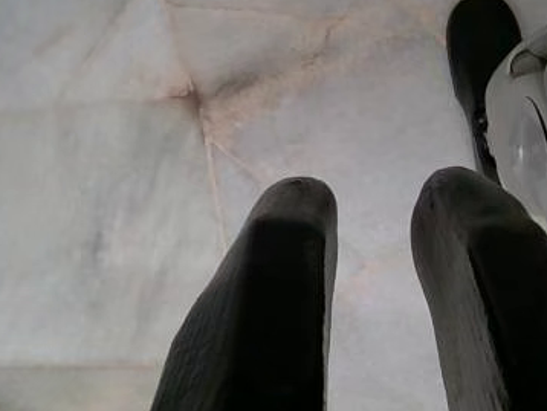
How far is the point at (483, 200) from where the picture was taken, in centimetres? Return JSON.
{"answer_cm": 8.1}

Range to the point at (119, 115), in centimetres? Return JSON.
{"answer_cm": 70.4}

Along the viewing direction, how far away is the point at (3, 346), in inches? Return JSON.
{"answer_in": 33.4}

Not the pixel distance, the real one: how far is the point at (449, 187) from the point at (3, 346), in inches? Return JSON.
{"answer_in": 34.0}

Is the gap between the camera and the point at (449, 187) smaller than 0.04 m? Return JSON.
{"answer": false}

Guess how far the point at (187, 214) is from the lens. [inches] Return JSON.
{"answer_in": 28.4}

